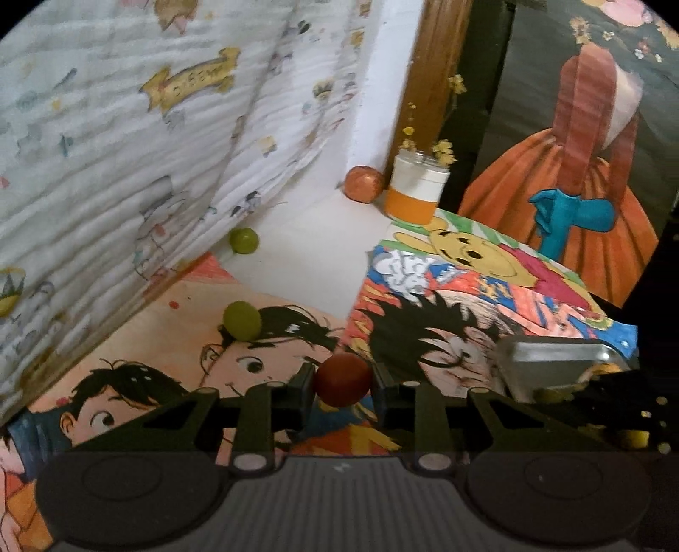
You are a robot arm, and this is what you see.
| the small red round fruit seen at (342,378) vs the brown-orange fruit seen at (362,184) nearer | The small red round fruit |
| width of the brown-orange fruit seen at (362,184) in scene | 6.3 cm |
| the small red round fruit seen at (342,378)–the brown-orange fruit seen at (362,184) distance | 40.3 cm |
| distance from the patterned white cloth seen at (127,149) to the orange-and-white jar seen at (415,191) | 38.6 cm |
